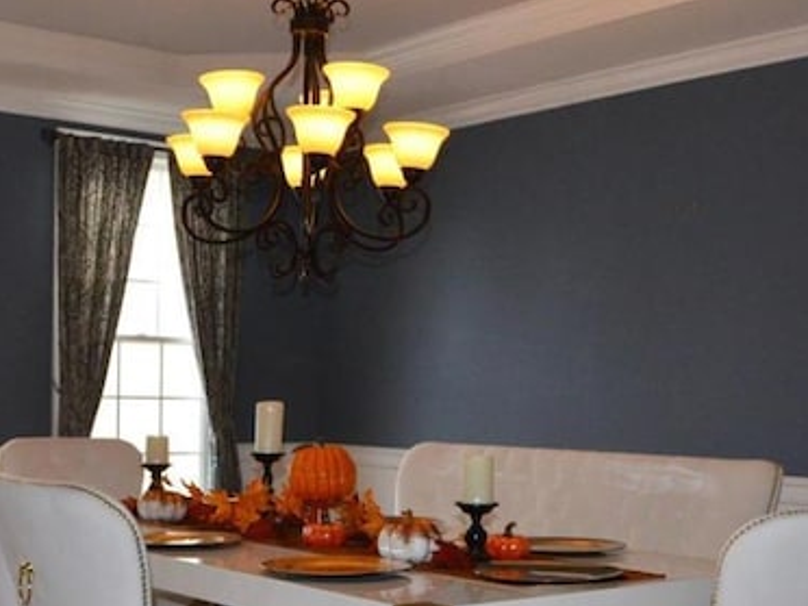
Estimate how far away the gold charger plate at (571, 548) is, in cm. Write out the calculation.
Edge pixels: (529, 546), (625, 548)
Real size ≈ 23.8 cm
Size in the image = √((625 − 529)² + (548 − 546)²) = 96 px
Focal length ≈ 1290 px
Distance = focal length × real size ÷ size in the image = 1290 × 23.8 ÷ 96 = 319.8 cm
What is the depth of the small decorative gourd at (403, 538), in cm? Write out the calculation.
Edge pixels: (376, 538), (437, 538)
Real size ≈ 13.4 cm
Size in the image = 437 − 376 = 61 px
Distance = focal length × real size ÷ size in the image = 1290 × 13.4 ÷ 61 = 283.4 cm
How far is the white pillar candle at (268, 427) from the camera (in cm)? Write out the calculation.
Edge pixels: (269, 400), (268, 454)
Real size ≈ 15.2 cm
Size in the image = √((269 − 268)² + (454 − 400)²) = 54 px
Distance = focal length × real size ÷ size in the image = 1290 × 15.2 ÷ 54 = 363.1 cm
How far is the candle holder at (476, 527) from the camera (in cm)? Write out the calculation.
Edge pixels: (477, 502), (477, 562)
Real size ≈ 13.6 cm
Size in the image = 562 − 502 = 60 px
Distance = focal length × real size ÷ size in the image = 1290 × 13.6 ÷ 60 = 292.4 cm
